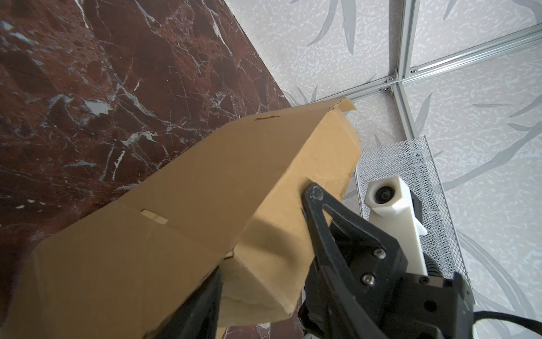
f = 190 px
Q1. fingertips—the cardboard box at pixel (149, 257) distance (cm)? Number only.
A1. 6.2

